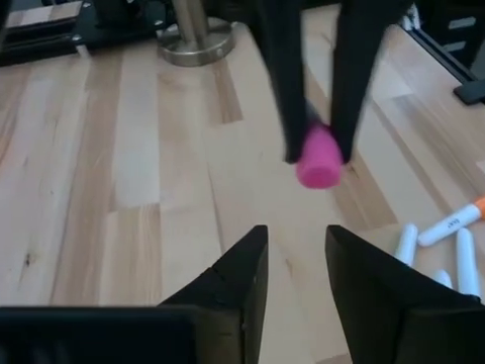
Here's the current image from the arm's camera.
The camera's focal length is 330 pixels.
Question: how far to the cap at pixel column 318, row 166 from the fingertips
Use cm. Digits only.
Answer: 2.8

